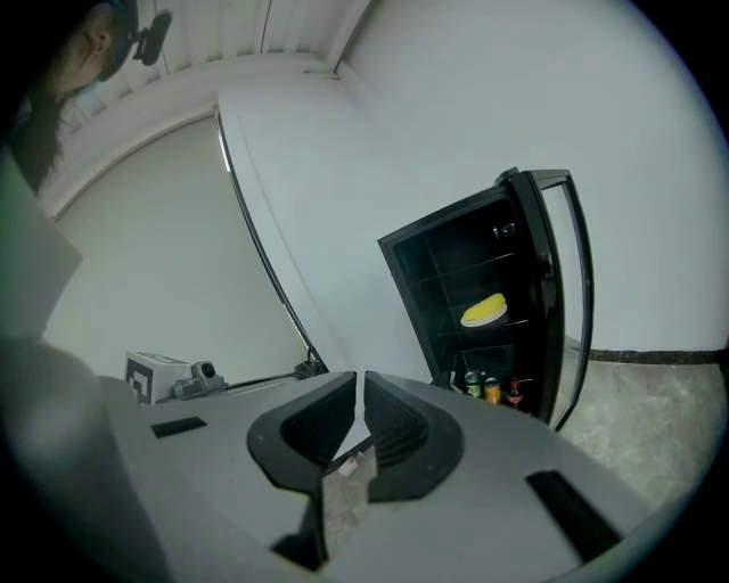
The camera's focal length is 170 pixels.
how far away is point [219, 292] from the camera in this shot
A rough figure will do. Use a full sentence.

Along the camera's viewing axis, point [219, 292] is 76 cm out.

how far away is the corn @ [485, 309] from the camera in this shot
A rough figure will do. Use a full sentence.

Along the camera's viewing axis, the corn @ [485, 309] is 51 cm out.

how far away is point [435, 140] from the camera in this shot
A rough figure will do. Use a full sentence.

Along the camera's viewing axis, point [435, 140] is 82 cm out.

how far away is point [311, 252] from the camera in this shot
A rough figure will do. Use a full sentence.

Along the camera's viewing axis, point [311, 252] is 80 cm out.

how far away is point [237, 256] from the camera in this shot
A rough figure will do. Use a full sentence.

Along the camera's viewing axis, point [237, 256] is 81 cm out.

